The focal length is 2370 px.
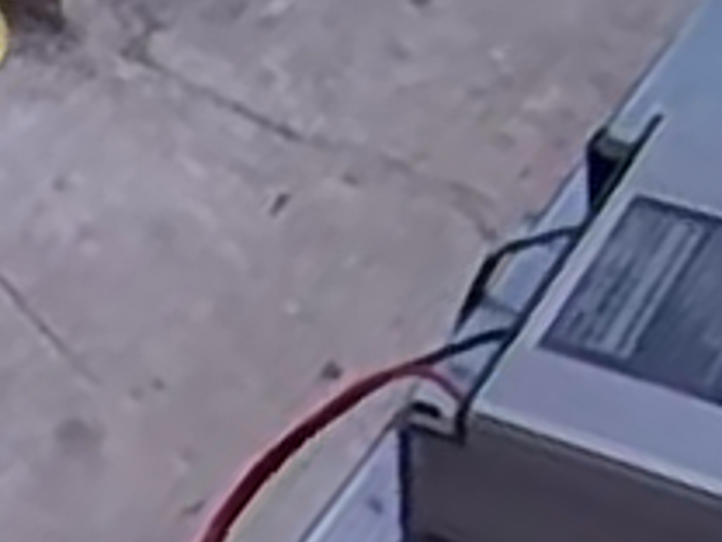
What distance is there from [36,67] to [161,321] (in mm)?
290

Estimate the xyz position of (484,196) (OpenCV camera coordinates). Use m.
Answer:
(0.090, -0.055, 1.734)

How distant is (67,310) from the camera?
167.6 centimetres

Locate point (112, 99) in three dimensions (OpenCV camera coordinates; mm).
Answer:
(-193, -133, 1833)

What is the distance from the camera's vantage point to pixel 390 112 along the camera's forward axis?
1810mm

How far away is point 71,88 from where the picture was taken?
1.84 meters

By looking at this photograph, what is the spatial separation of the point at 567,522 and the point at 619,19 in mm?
1381

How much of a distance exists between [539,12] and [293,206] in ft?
0.93

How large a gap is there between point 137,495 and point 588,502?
1.06 m

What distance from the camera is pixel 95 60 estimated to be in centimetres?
184.6

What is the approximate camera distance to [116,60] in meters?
1.83

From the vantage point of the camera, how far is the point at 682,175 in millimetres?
558

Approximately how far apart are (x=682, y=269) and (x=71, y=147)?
4.275 ft

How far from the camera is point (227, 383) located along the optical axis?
160.9 centimetres

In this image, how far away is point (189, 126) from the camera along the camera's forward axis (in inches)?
71.09

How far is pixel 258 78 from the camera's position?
1.86 metres

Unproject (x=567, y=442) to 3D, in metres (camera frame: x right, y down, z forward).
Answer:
(0.043, 0.036, 0.491)

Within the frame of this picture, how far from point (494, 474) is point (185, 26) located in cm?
144.4
